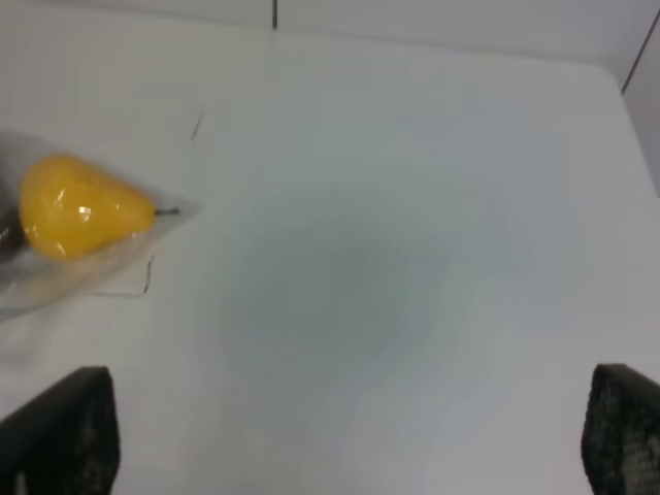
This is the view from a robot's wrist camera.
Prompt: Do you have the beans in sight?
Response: No

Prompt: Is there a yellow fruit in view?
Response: Yes

